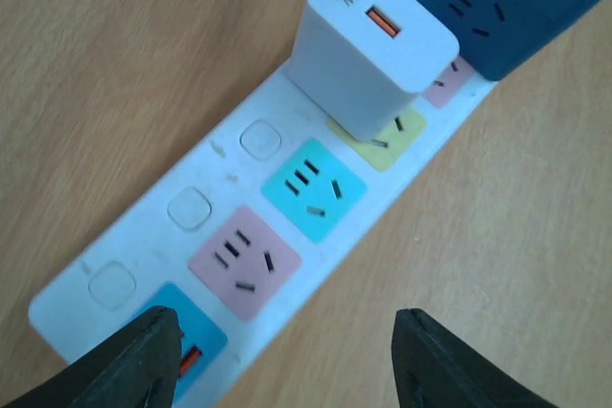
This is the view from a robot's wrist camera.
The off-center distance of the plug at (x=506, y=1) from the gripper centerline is 83 mm right.
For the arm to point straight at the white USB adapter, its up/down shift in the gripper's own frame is 57 mm up.
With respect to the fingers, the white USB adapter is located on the right.
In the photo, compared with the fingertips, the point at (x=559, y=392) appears lower.
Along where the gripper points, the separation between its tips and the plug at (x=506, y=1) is 96 mm.
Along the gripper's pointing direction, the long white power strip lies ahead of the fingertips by 69 mm.
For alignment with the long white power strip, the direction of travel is left.
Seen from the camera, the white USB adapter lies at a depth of 125 mm.
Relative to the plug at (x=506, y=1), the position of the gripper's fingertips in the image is lower.
